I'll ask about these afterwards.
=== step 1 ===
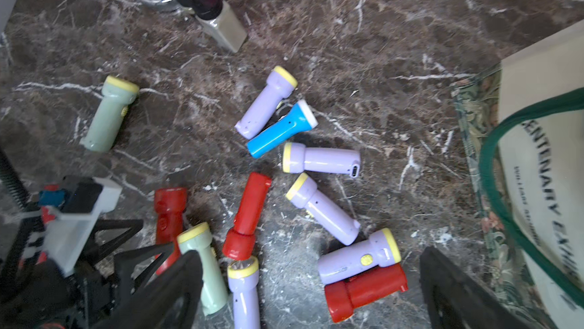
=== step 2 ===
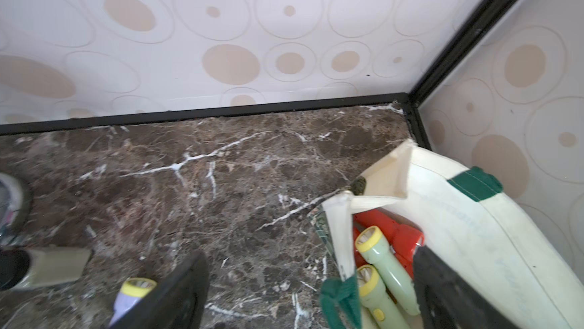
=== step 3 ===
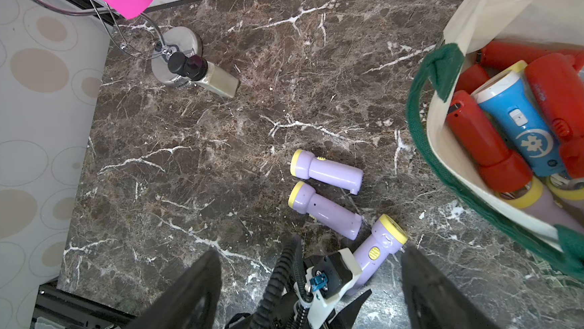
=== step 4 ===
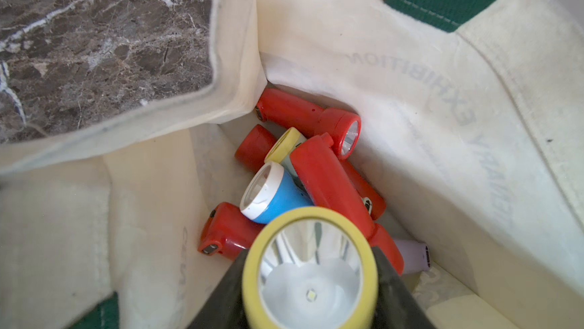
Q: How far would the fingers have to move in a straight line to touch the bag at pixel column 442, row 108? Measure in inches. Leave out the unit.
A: 5
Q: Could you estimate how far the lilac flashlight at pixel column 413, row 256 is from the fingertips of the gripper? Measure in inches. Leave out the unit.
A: 9
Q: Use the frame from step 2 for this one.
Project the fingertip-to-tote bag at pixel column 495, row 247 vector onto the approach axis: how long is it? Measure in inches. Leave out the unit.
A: 5
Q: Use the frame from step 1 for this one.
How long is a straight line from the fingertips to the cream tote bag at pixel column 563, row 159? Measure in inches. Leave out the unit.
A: 10
